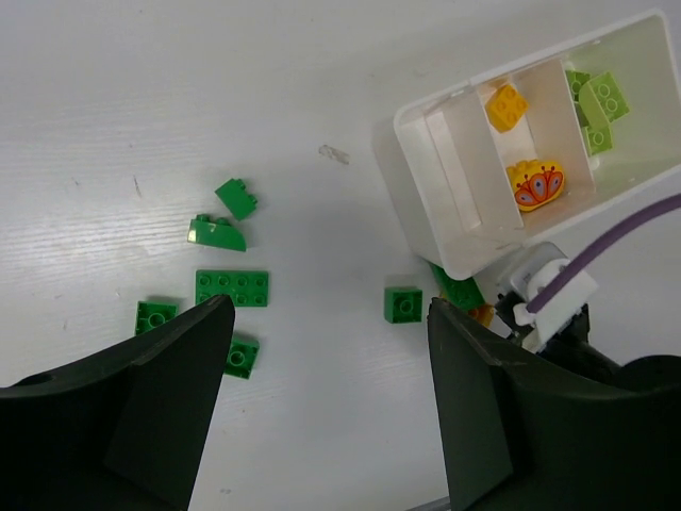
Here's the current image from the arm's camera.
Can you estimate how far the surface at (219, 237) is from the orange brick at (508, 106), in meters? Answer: approximately 0.300 m
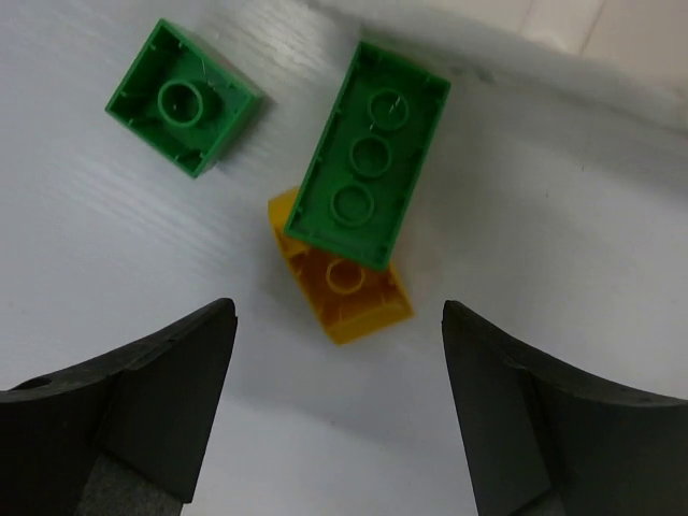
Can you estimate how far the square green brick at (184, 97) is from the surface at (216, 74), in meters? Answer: approximately 0.012 m
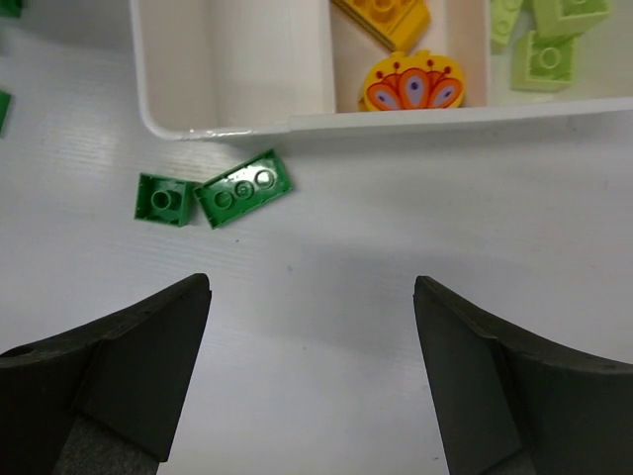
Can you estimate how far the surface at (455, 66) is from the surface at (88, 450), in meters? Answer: approximately 0.253 m
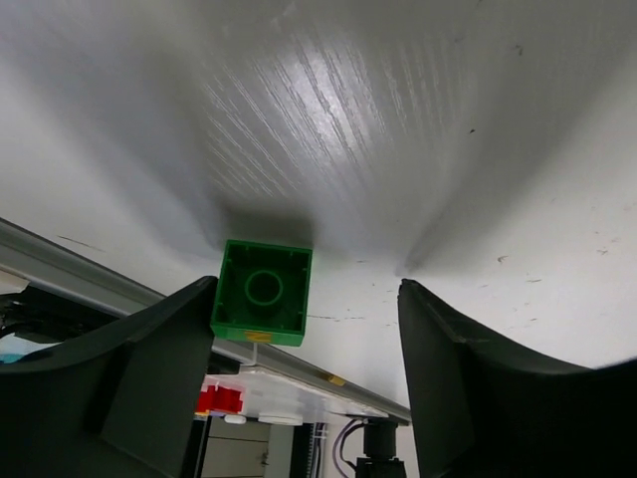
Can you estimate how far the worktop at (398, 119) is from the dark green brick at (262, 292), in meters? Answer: approximately 0.077 m
